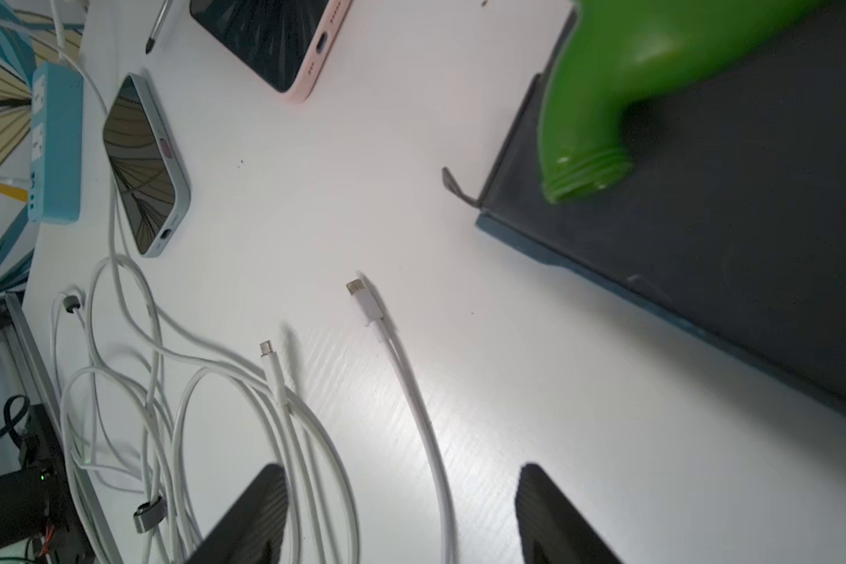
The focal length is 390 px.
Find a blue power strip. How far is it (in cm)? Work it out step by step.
Position in the image: (56, 81)
Opposite edges: (53, 222), (58, 64)
Apparent size = sqrt((58 - 53)^2 + (222 - 64)^2) = 158 px
True size ≈ 16.1 cm
Depth = focal length * true size / apparent size = 390 * 16.1 / 158 = 39.7 cm
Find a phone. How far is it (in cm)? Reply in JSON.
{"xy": [152, 187], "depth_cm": 31.2}
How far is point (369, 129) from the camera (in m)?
0.204
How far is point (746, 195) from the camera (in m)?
0.086
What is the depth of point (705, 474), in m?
0.123
